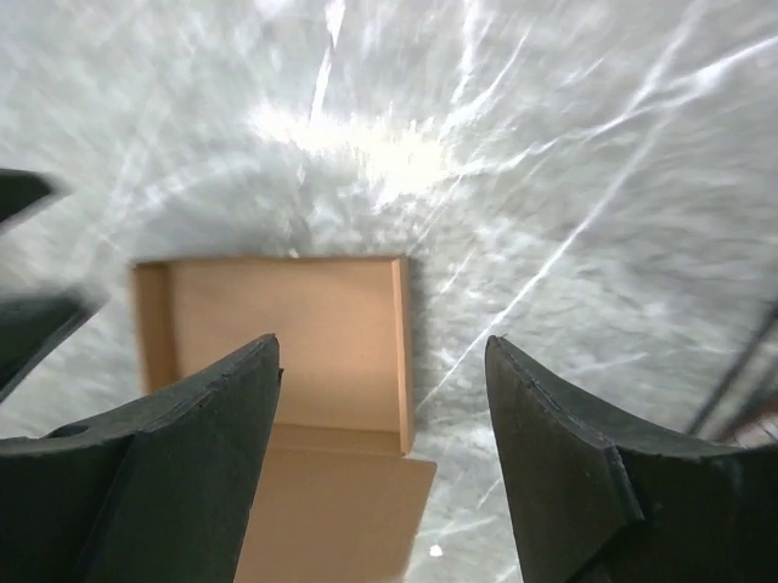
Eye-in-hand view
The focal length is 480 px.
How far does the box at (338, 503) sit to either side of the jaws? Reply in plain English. It's 2.8 cm to the left.
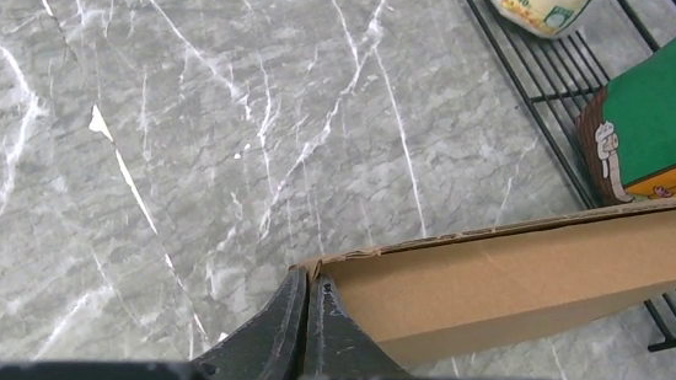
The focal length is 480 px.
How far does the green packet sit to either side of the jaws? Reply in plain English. It's 21.8 cm to the right.
